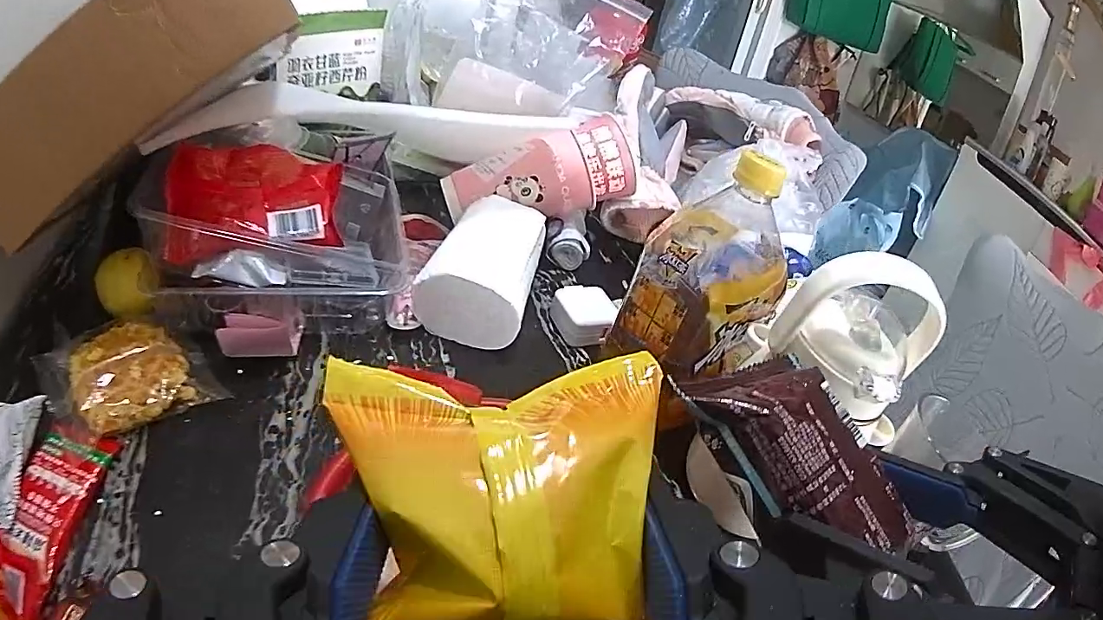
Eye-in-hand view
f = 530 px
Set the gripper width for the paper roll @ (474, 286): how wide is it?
7.4 centimetres
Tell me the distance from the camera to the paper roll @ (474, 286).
36.4 centimetres
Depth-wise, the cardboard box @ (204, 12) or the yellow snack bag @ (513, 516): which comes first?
The yellow snack bag
